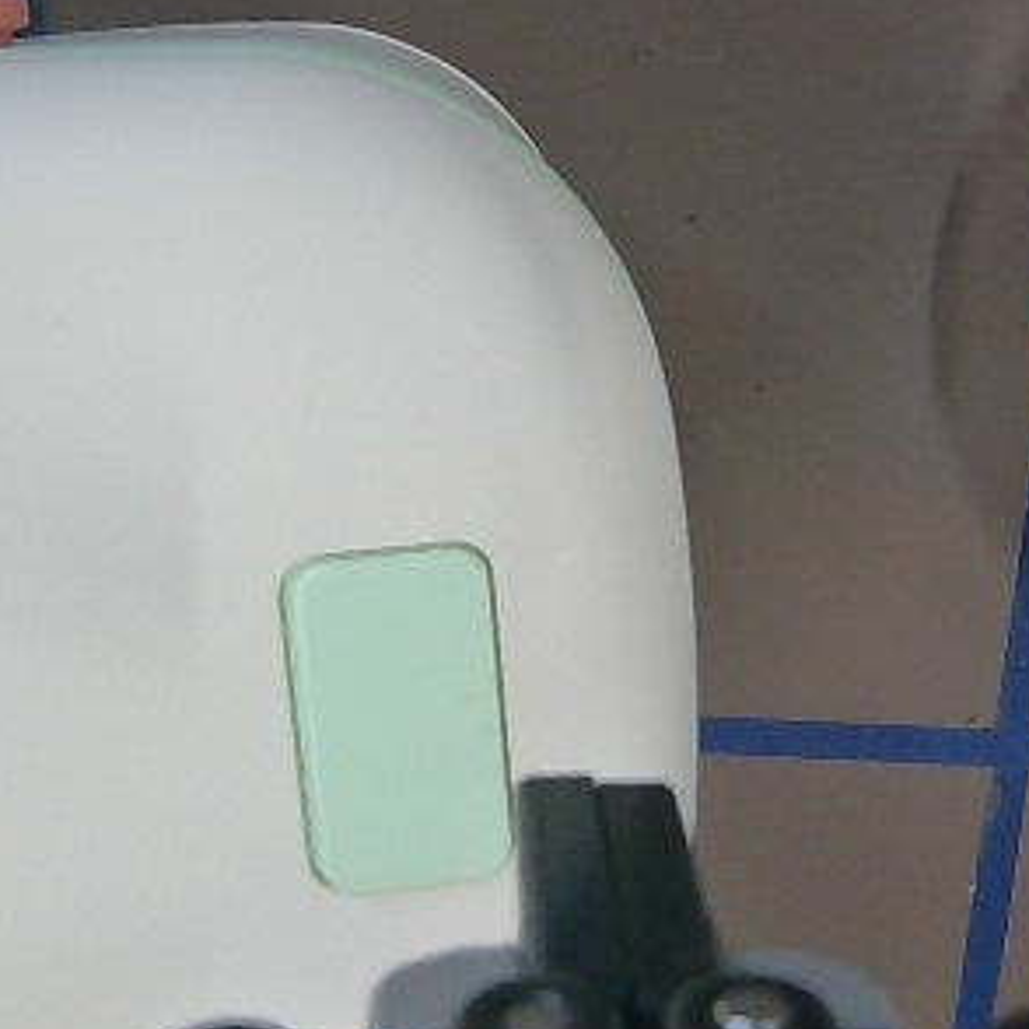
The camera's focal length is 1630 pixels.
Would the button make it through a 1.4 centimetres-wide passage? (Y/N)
N
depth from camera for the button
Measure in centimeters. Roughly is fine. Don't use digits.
twenty centimetres
